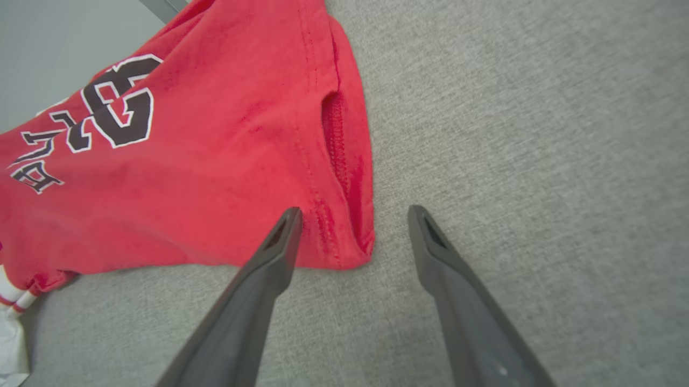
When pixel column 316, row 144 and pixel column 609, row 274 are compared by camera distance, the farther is pixel column 316, row 144.
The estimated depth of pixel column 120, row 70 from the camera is 20.6 cm.
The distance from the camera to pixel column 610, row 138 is 8.6 cm.
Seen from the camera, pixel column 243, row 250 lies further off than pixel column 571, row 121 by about 3.0 cm.
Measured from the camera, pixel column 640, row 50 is 9.1 cm away.
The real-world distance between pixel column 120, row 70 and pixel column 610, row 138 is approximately 30.4 cm.
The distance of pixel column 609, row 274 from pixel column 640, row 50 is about 8.4 cm.
